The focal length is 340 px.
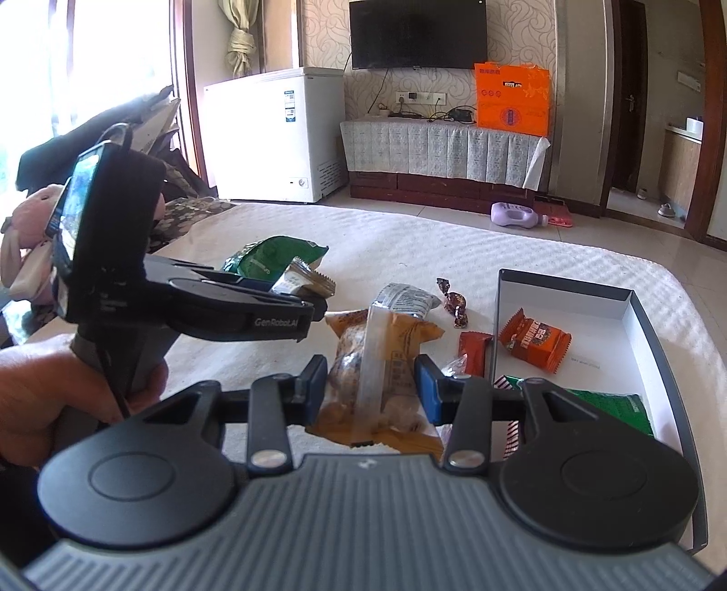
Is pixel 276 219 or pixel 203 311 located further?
pixel 276 219

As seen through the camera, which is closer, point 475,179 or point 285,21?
point 475,179

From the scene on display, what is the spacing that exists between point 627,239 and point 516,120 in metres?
1.041

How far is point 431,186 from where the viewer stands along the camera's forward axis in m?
1.962

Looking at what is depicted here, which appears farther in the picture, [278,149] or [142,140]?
[278,149]

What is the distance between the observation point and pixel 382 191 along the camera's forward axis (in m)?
2.103

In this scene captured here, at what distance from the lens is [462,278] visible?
42.5 centimetres

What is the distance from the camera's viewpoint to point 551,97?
5.588 feet

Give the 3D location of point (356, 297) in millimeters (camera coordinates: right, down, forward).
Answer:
(-16, 20, 397)

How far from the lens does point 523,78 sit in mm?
1396

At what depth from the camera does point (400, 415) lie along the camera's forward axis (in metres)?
0.117

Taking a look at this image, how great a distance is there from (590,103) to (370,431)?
238.9 centimetres

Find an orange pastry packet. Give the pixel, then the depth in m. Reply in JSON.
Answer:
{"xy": [377, 364], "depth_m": 0.124}

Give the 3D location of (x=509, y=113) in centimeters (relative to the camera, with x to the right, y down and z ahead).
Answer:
(75.9, -90.8, 156.4)

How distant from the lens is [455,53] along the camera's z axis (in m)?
1.768

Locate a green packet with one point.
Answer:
[608,409]

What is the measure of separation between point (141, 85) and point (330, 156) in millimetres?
1327

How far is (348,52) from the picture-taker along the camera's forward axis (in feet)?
6.787

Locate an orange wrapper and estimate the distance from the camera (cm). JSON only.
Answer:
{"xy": [533, 340], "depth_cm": 27.9}

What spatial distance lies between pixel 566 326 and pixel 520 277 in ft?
0.252
